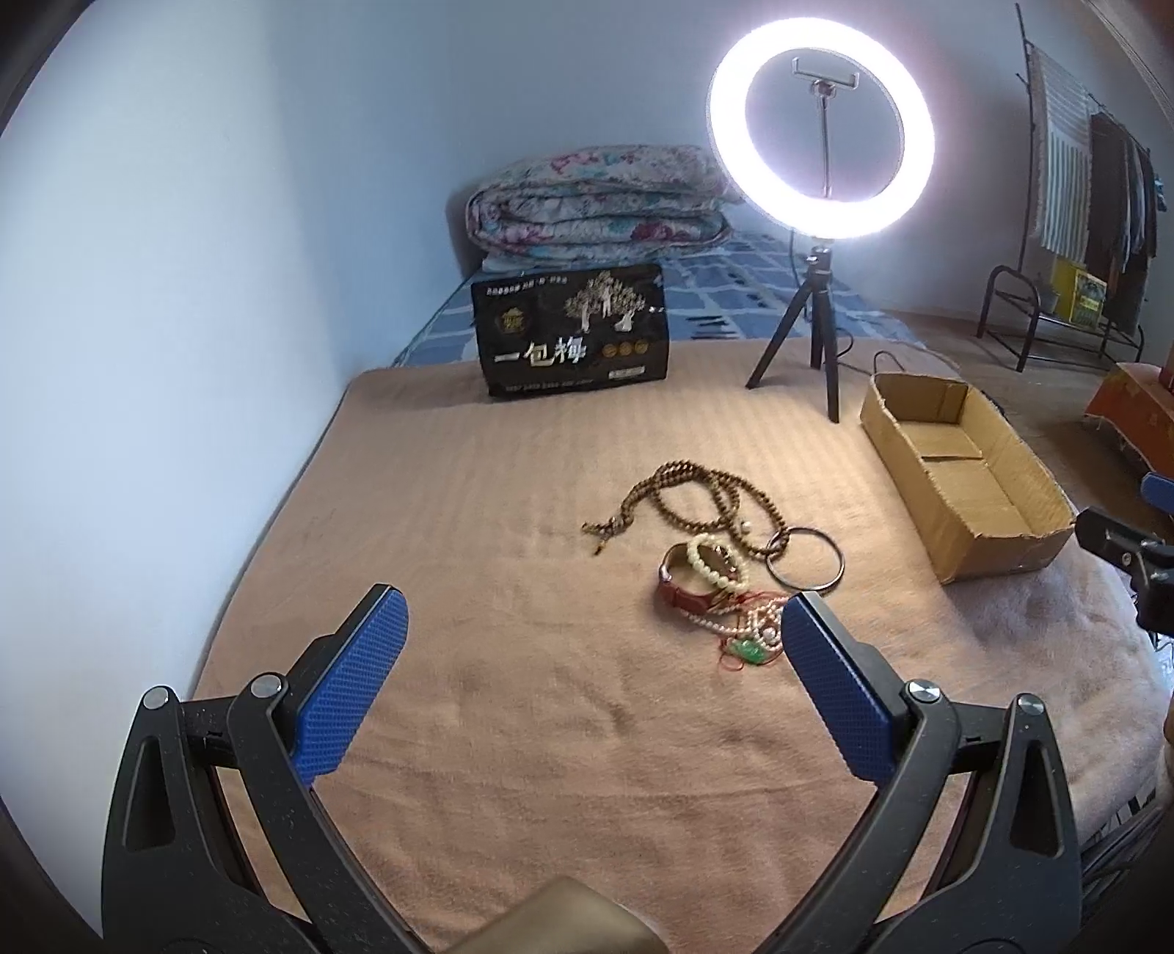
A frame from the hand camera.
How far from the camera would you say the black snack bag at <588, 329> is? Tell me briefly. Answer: Estimated at 21.3 inches.
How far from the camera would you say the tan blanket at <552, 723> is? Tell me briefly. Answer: Estimated at 10.1 inches.
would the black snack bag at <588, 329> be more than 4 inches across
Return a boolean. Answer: True
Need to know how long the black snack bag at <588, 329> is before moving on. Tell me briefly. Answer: Approximately 9.3 inches.
